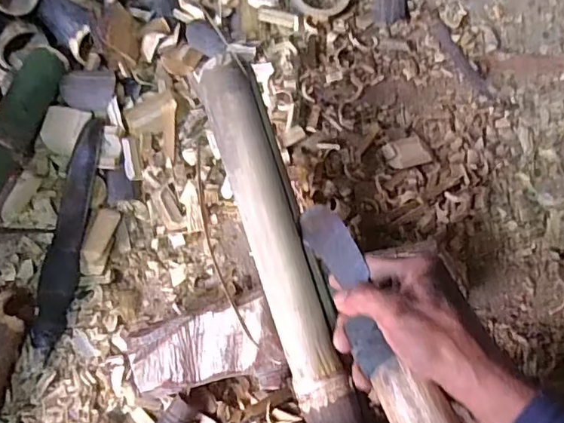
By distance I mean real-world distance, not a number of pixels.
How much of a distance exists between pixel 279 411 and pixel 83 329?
225mm

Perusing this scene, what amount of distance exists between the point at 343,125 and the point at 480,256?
21.4 centimetres

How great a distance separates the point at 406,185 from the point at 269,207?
0.180m

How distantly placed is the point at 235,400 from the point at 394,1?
50.7cm

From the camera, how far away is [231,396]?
1.715ft

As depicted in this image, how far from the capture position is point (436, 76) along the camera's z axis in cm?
63.9

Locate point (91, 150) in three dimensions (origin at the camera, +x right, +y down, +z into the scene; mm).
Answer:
(-212, -66, 611)

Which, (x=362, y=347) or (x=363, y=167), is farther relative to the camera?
(x=363, y=167)

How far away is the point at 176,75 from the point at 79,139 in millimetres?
133

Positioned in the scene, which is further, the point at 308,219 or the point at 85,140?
the point at 85,140

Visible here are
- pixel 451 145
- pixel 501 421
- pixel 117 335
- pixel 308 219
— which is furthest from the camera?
pixel 451 145

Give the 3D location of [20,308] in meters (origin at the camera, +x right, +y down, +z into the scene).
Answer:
(-0.273, 0.103, 0.558)

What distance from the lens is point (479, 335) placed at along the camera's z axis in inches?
13.38

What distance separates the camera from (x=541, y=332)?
0.526 meters

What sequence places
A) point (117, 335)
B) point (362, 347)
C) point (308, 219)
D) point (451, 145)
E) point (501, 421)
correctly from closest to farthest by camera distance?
point (501, 421) → point (362, 347) → point (308, 219) → point (117, 335) → point (451, 145)

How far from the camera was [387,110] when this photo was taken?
0.627 meters

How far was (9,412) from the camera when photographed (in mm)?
525

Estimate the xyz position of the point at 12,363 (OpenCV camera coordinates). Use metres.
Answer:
(-0.271, 0.154, 0.530)

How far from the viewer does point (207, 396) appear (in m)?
0.522

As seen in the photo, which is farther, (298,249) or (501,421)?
(298,249)

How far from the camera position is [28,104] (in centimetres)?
61.1

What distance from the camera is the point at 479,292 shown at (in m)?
0.555

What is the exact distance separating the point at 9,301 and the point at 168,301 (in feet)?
0.553
